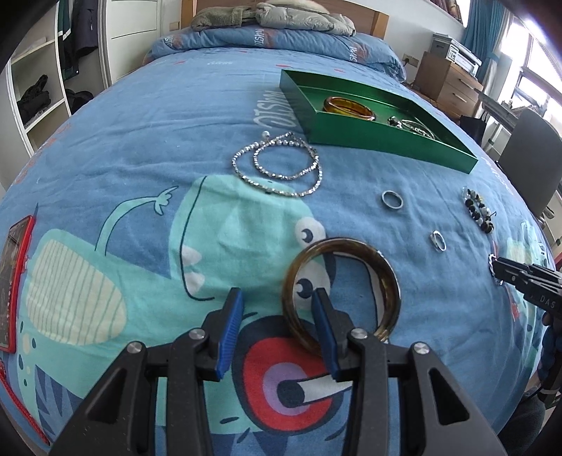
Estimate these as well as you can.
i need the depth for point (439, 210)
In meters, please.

0.171 meters

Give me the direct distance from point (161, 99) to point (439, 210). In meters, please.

0.416 meters

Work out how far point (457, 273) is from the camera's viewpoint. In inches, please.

5.3 inches

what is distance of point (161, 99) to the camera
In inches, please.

10.4 inches

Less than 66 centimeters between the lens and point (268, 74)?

Yes

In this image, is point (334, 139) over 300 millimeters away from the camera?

No

